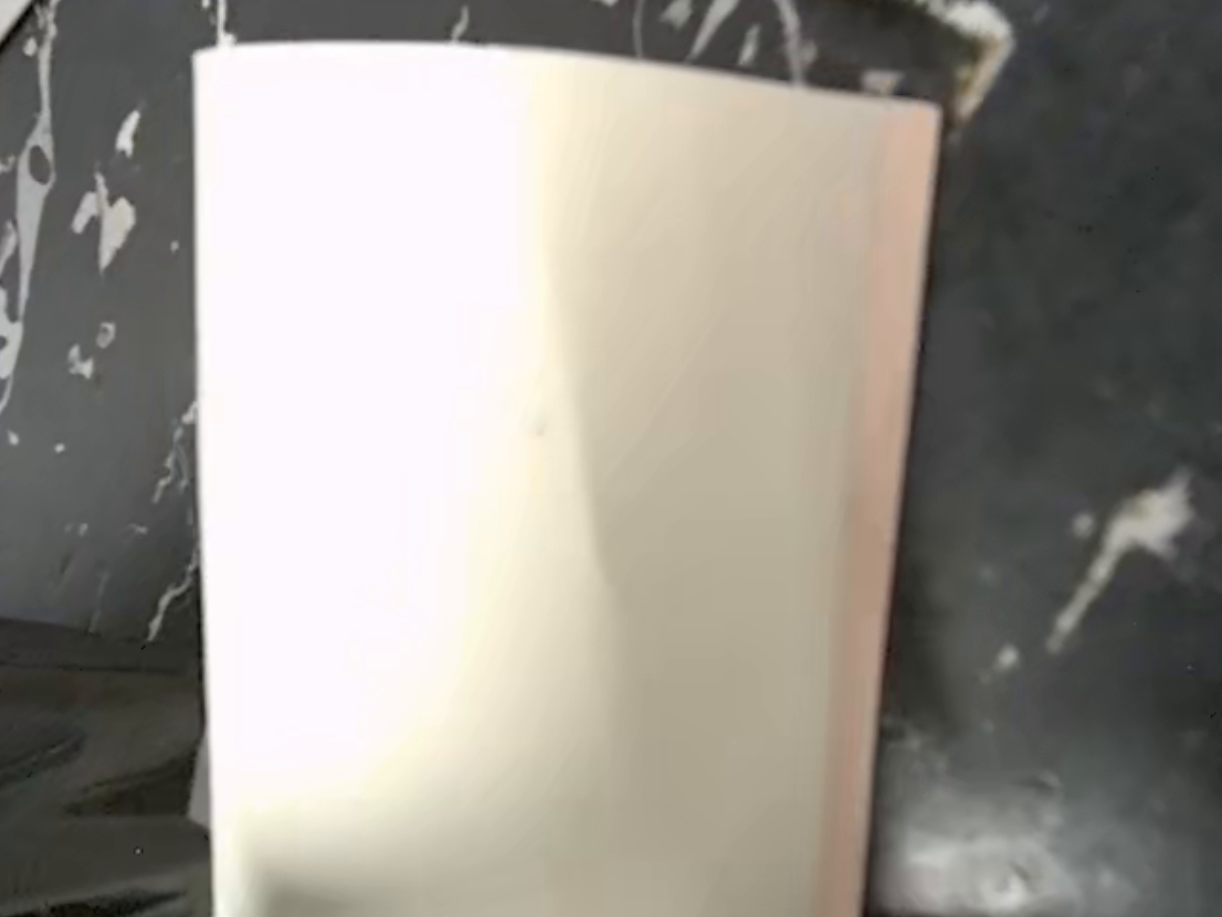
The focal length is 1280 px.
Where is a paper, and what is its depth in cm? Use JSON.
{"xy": [564, 281], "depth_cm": 8.0}
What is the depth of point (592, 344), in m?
0.08
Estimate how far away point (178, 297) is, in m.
0.16
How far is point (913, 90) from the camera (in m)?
0.10
